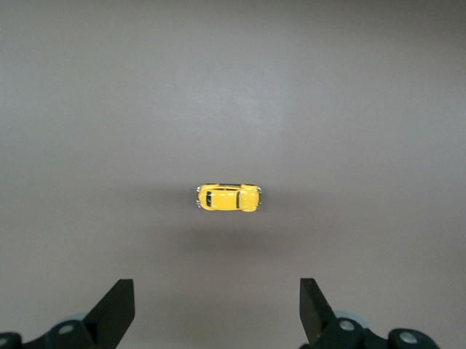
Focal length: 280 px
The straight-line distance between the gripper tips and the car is eleven inches.
